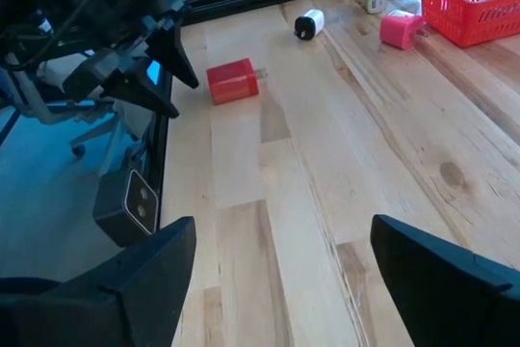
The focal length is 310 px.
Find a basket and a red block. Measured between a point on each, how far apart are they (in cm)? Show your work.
Basket: pixel (473, 22), depth ≈ 34.6 cm
Red block: pixel (231, 77), depth ≈ 36.3 cm
Offset across the image ≈ 27.9 cm
Depth offset = 36.3 - 34.6 = 1.7 cm
Distance = √(offset across the image² + depth offset²) = √(27.9² + 1.7²) = 28.0 cm
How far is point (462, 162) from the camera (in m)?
0.261
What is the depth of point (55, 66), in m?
1.164
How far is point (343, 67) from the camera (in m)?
0.386
